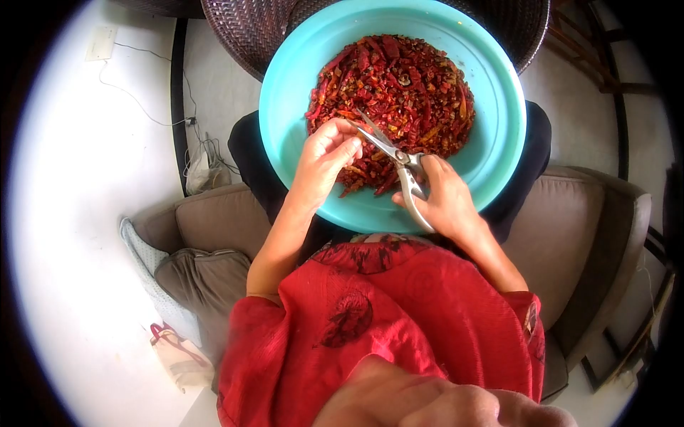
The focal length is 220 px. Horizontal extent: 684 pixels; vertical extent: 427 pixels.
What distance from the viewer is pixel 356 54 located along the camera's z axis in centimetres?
25.5

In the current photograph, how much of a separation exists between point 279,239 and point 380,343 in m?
0.199

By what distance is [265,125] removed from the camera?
0.254 meters

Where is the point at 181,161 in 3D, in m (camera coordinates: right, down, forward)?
(-0.871, -0.296, 0.878)

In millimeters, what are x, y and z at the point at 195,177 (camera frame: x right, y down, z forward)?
(-649, -174, 764)

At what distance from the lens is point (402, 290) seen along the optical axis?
262 millimetres

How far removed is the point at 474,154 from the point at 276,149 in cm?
31.5

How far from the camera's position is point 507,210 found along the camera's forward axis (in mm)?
320

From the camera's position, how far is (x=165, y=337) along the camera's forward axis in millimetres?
627

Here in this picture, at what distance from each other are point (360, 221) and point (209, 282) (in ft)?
1.731

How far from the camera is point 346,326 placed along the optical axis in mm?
219

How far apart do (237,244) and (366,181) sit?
402mm

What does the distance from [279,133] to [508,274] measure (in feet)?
1.374

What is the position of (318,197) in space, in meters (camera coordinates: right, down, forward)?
(-0.035, -0.025, 0.270)

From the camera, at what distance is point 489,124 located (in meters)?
0.263

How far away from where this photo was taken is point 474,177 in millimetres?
315

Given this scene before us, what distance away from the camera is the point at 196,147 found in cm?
87.3

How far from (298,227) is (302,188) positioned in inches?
2.33
